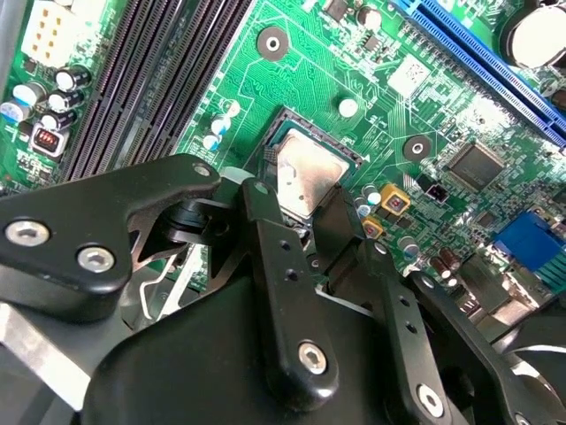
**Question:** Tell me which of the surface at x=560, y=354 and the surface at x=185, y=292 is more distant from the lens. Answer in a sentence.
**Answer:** I think the surface at x=185, y=292.

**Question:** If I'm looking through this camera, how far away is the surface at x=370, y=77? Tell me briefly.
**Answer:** Approximately 138 millimetres.

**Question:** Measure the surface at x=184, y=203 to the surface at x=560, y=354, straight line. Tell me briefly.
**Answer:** Around 145 millimetres, point to point.

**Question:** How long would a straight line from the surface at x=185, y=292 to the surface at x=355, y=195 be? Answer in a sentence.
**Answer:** That's roughly 104 millimetres.

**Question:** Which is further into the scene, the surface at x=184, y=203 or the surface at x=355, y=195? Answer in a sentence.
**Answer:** The surface at x=355, y=195 is more distant.

